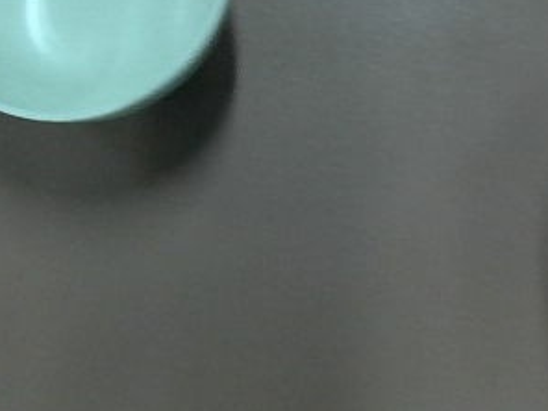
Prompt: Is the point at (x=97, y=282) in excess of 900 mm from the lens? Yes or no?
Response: no

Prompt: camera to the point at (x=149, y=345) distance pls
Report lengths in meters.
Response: about 0.372 m

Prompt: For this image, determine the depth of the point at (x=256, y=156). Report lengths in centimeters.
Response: about 37.6 cm

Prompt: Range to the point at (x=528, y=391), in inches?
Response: about 13.9 in

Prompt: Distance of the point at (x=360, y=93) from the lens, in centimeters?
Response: about 37.4 cm

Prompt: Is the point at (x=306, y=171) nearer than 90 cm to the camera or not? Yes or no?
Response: yes

